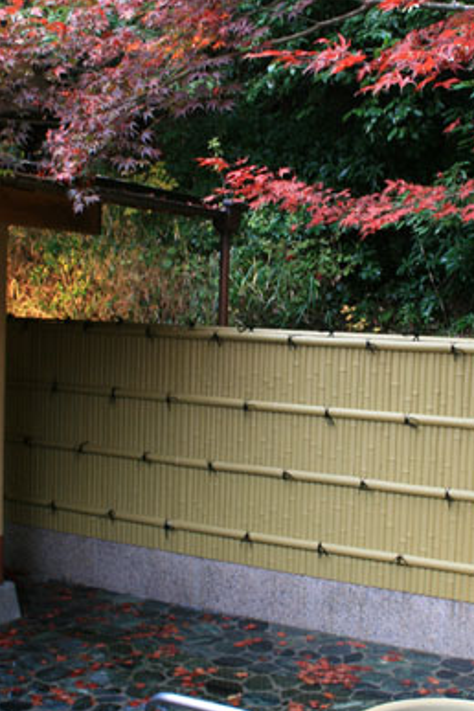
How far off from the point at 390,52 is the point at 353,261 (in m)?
4.49

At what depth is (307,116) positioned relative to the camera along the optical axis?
1179cm

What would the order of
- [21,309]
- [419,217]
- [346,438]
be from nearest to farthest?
[346,438]
[419,217]
[21,309]

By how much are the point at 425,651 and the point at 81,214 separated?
167 inches

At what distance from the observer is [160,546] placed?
814 cm

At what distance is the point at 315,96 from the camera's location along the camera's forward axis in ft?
38.0

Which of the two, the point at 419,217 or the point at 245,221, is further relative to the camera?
the point at 245,221

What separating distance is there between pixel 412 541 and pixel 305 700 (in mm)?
1501

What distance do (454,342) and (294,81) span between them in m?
5.55

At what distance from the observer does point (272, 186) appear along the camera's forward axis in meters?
8.78

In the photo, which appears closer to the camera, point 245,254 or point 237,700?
point 237,700

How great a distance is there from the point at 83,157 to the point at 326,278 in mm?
4568

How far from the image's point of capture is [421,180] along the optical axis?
36.7ft

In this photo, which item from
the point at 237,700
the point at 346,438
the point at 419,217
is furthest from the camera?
the point at 419,217

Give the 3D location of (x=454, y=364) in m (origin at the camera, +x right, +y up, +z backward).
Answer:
(1.55, -0.07, -6.79)

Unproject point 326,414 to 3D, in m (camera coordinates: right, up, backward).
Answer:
(0.68, -0.45, -7.32)

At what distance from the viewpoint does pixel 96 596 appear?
27.1ft

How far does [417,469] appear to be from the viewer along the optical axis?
22.8ft

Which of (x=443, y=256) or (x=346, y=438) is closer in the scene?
(x=346, y=438)

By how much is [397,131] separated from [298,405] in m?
4.48

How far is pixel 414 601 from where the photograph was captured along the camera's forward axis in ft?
23.0

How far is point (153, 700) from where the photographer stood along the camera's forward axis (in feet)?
13.0

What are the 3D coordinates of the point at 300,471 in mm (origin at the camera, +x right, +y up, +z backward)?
(493, -897, -7458)
